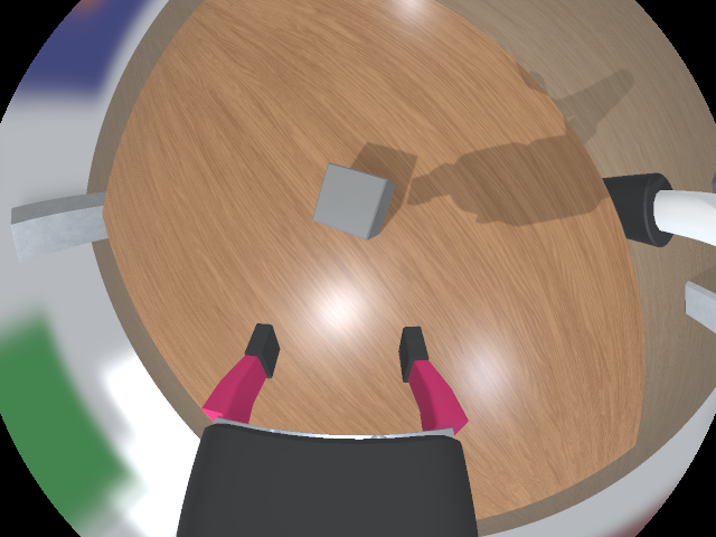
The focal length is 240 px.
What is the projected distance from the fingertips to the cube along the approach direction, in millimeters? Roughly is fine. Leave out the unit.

103

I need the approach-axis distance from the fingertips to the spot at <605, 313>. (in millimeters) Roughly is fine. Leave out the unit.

38

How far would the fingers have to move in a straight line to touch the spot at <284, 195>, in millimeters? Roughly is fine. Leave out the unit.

196

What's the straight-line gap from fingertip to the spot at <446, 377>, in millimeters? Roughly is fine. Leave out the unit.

201

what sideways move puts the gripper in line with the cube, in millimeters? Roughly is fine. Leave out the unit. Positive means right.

+7

